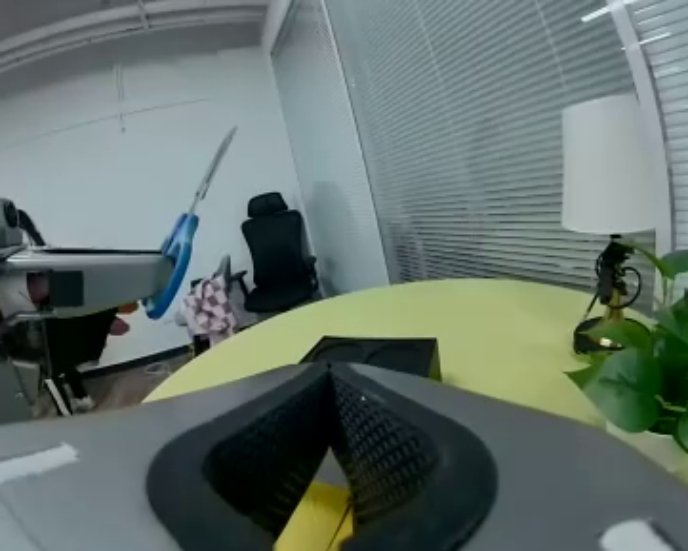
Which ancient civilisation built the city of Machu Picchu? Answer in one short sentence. The Inca built Machu Picchu.
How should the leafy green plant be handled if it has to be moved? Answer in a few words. Lift by the pot, not the leaves
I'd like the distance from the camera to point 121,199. 1.89 meters
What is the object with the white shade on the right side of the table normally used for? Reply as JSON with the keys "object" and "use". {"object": "table lamp", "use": "lighting a room or table"}
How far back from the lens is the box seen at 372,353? 0.45 meters
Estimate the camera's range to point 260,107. 2.11 meters
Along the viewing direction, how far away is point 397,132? 1.00 meters
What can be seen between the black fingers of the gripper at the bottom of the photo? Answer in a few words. A yellow object
